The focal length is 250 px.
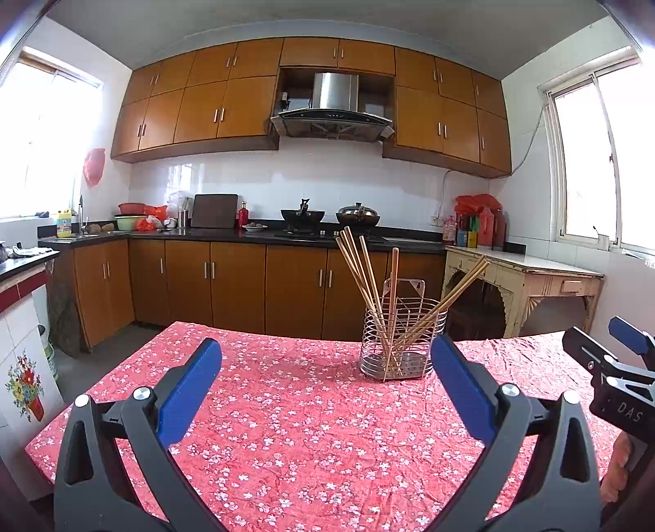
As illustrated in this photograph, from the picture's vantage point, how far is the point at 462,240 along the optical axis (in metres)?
1.852

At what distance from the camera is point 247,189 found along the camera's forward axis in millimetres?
1931

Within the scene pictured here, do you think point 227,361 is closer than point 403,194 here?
Yes

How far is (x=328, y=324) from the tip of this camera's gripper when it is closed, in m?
1.473

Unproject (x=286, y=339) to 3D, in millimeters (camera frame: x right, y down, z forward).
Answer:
(-85, 156, 516)

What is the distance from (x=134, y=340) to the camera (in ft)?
4.271

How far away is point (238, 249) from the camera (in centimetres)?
146.0

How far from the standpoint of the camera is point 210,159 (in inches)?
74.05

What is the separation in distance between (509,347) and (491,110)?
2.052 metres

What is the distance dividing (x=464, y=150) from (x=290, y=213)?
138.5 centimetres

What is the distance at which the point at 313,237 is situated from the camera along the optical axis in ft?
5.105

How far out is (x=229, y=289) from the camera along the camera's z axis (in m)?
1.503

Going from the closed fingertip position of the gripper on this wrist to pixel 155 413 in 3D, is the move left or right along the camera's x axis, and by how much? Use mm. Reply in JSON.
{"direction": "left", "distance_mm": 55}

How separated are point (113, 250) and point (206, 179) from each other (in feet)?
3.272

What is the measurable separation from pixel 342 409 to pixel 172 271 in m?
1.573

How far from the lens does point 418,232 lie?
6.590ft

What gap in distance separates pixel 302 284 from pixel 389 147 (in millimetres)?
1184

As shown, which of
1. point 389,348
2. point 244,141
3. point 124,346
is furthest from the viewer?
point 244,141

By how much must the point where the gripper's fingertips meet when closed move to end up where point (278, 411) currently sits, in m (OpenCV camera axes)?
(-0.066, 0.164, 0.169)

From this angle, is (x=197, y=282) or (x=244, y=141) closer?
(x=197, y=282)

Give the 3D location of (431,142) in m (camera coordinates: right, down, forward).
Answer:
(0.748, -0.886, 1.552)

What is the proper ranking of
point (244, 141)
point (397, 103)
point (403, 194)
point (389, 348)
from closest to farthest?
point (389, 348)
point (397, 103)
point (244, 141)
point (403, 194)

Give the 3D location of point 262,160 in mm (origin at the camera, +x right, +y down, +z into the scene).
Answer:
(-526, -865, 1896)

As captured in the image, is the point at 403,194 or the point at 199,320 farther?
the point at 403,194

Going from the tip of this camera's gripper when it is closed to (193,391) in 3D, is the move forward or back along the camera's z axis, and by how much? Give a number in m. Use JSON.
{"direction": "back", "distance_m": 0.051}

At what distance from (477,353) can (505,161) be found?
1910 mm

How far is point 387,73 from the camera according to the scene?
1.451 metres
